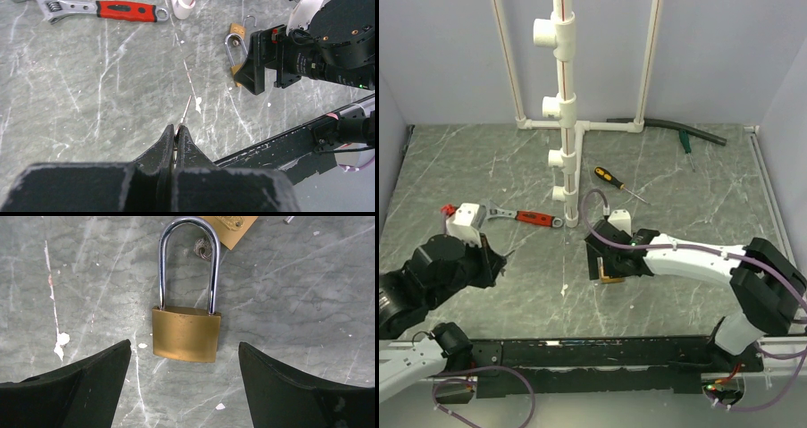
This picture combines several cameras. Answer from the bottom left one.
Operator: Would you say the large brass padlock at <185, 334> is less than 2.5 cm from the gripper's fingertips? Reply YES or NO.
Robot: YES.
